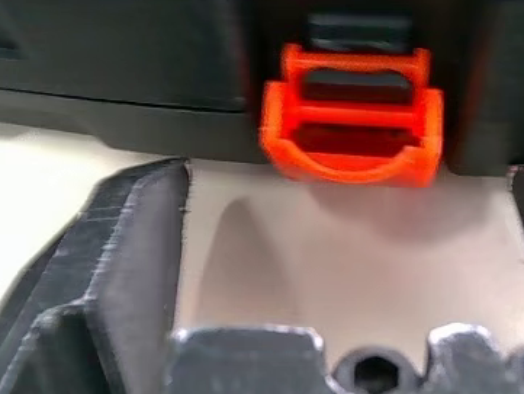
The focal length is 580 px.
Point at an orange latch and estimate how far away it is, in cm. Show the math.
Location: (356, 138)
Opposite edges: (264, 112), (442, 118)
Span in the image = sqrt((442 - 264)^2 + (118 - 112)^2) = 178 px
True span ≈ 2.8 cm
Depth = focal length * true span / span in the image = 580 * 2.8 / 178 = 9.1 cm
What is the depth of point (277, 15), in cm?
9.3
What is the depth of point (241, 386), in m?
0.05
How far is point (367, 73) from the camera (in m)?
0.09
